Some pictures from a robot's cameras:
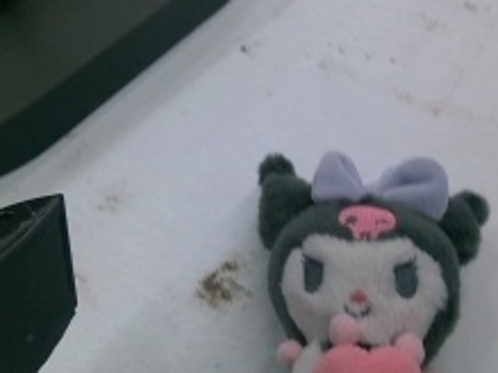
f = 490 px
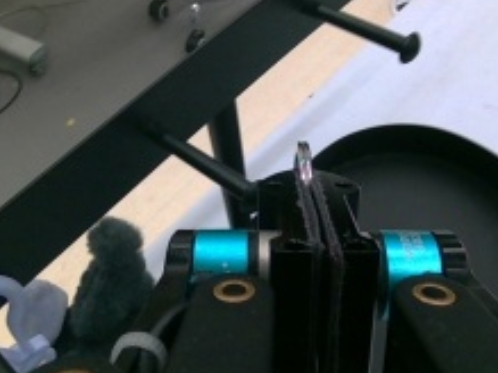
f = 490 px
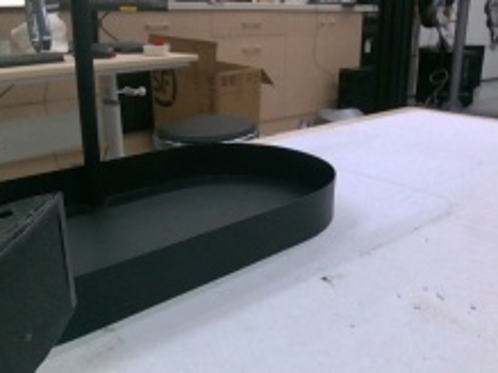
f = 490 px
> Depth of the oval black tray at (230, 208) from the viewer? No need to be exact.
About 0.36 m.
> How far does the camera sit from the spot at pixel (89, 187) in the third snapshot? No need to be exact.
About 0.36 m.
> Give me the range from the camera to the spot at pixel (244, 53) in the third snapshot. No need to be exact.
About 3.05 m.
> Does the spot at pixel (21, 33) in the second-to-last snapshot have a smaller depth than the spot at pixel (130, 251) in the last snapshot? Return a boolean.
False
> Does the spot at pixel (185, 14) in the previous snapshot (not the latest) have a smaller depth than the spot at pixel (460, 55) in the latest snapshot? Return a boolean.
True
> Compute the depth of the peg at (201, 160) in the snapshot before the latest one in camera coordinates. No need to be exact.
About 0.11 m.
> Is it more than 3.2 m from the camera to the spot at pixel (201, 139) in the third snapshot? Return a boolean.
False
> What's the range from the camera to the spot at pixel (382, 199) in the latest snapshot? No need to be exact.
About 0.38 m.
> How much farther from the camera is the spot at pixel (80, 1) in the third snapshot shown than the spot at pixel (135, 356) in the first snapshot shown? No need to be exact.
0.12 m.
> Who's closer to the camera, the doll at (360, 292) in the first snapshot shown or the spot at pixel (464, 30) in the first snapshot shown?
The doll at (360, 292) in the first snapshot shown.
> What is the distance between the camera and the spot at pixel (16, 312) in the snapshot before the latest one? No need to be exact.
About 0.13 m.
